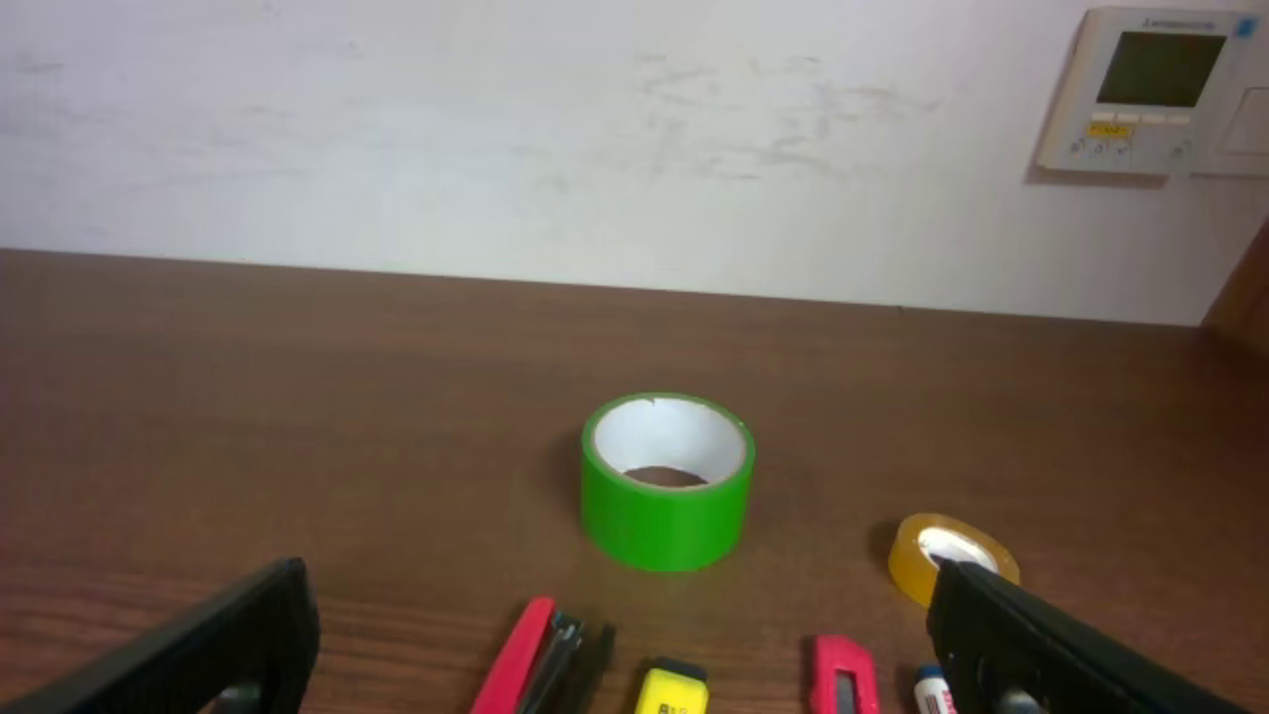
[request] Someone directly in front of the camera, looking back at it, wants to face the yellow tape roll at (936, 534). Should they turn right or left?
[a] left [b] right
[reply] a
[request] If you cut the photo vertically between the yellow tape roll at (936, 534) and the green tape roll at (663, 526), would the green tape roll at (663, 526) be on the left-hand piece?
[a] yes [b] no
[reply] a
